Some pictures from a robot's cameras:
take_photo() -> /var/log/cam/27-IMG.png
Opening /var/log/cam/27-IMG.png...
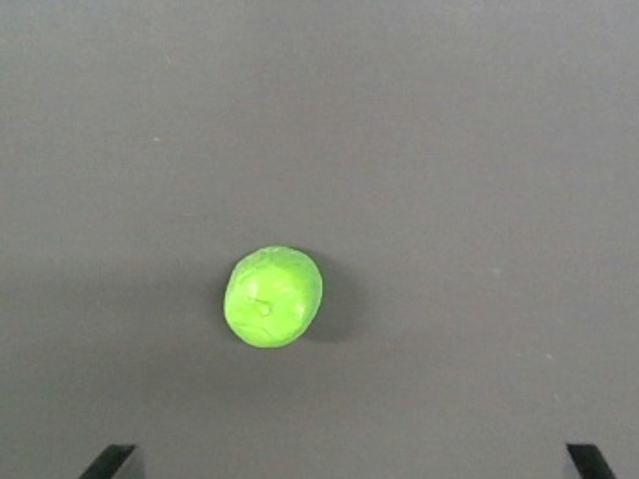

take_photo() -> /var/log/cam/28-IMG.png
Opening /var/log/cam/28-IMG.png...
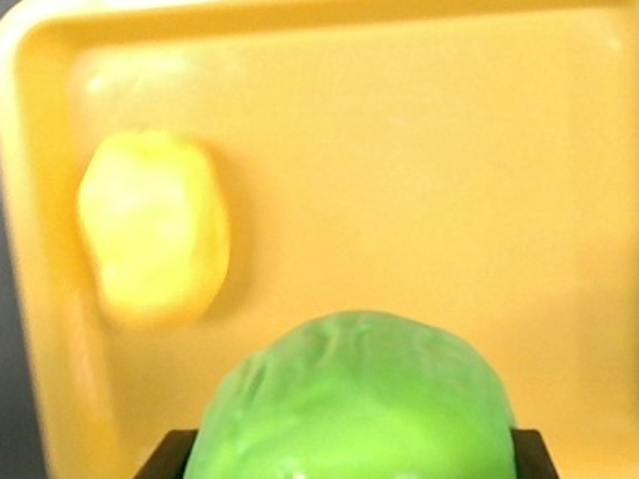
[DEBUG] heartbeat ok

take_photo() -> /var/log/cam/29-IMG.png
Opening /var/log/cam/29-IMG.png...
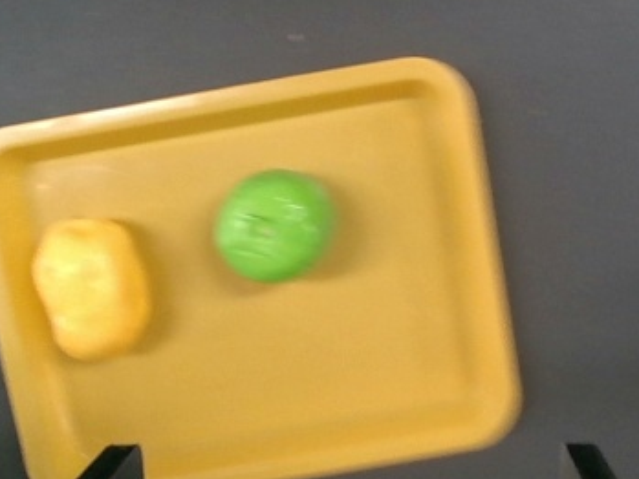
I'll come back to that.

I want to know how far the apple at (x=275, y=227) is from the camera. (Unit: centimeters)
About 42.4 cm.
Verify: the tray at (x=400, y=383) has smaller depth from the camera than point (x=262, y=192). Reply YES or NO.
NO
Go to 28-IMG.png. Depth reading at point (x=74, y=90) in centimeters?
I'd say 35.9 cm.
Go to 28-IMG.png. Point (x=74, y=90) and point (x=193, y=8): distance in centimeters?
That's roughly 7.6 cm.
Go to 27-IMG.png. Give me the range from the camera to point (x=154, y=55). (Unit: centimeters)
Point (x=154, y=55) sits about 56.2 cm away.
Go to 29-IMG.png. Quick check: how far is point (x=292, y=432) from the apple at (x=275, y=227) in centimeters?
I get 16.7 cm.
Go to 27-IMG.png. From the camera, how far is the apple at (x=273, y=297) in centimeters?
52.5 cm.
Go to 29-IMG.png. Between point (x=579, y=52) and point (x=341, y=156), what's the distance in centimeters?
17.8 cm or so.
